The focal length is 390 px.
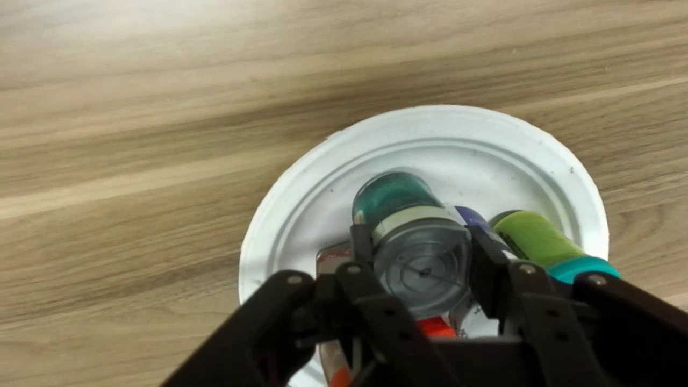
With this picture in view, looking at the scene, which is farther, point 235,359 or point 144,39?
point 144,39

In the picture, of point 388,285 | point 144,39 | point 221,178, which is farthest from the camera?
point 221,178

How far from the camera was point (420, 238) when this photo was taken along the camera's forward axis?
0.478 feet

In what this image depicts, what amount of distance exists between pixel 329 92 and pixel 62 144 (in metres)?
0.141

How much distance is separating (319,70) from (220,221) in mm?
102

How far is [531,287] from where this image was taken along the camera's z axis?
115mm

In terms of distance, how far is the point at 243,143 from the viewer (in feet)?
0.694

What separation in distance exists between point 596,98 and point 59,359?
0.363 meters

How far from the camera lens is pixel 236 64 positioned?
0.196 metres

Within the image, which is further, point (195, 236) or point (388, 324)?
point (195, 236)

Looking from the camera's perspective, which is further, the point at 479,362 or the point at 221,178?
the point at 221,178

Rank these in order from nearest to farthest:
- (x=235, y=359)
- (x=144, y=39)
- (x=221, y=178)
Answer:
(x=235, y=359) < (x=144, y=39) < (x=221, y=178)

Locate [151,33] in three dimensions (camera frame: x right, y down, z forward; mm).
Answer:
(-93, -77, 188)

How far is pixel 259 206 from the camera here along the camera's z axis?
0.742 ft

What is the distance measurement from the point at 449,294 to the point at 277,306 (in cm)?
7.7

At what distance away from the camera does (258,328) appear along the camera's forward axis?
0.097 m

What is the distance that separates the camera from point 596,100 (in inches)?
8.61

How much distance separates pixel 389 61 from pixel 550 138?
93 mm

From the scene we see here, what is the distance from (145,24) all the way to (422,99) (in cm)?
14.1

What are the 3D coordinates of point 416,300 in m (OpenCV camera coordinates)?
(0.028, 0.041, 0.154)

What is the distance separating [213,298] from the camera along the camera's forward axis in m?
0.248

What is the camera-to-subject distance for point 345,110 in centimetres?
21.0

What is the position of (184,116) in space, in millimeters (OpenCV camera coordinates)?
(-83, -41, 204)
